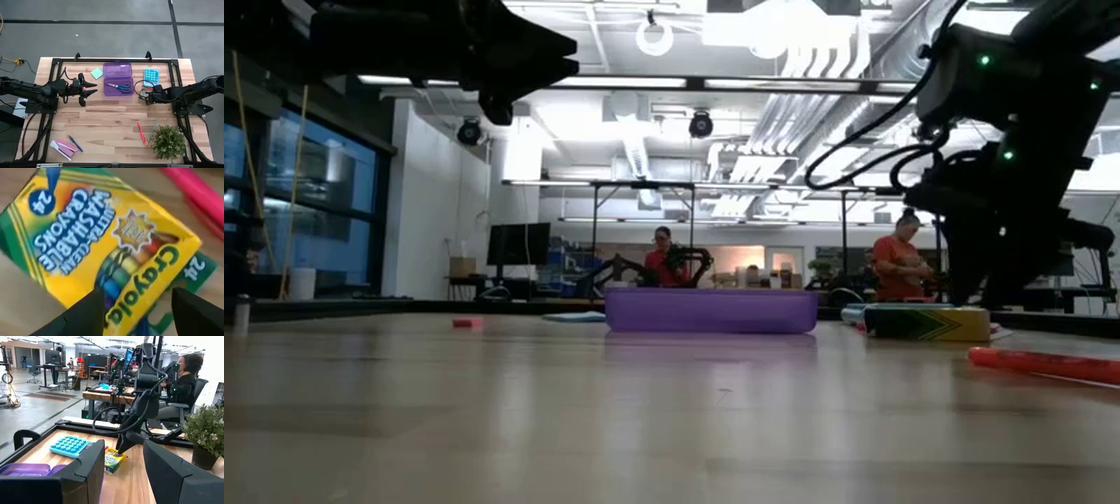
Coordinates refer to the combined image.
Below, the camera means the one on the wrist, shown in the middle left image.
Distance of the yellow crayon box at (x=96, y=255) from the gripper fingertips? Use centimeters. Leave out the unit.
3
